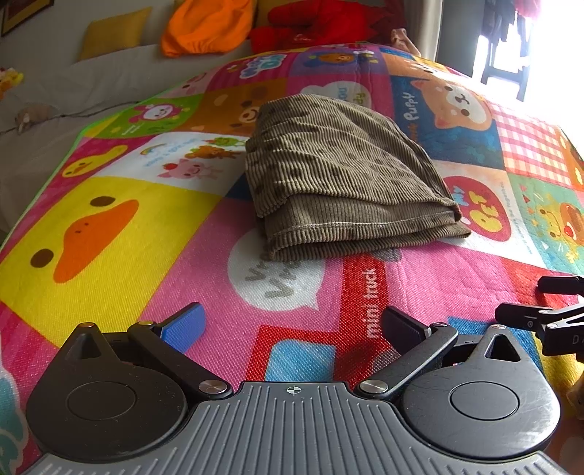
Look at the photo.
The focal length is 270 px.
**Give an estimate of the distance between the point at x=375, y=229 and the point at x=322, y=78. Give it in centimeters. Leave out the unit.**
40.4

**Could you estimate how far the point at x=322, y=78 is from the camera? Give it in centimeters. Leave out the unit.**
46.6

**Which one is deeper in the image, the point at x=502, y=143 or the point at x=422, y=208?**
point at x=502, y=143

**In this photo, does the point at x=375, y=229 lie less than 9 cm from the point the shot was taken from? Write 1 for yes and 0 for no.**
0

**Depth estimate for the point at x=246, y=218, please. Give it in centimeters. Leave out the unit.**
23.3

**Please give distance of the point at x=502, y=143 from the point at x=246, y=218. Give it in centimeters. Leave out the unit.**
46.4

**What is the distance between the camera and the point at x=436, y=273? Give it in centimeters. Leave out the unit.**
20.4

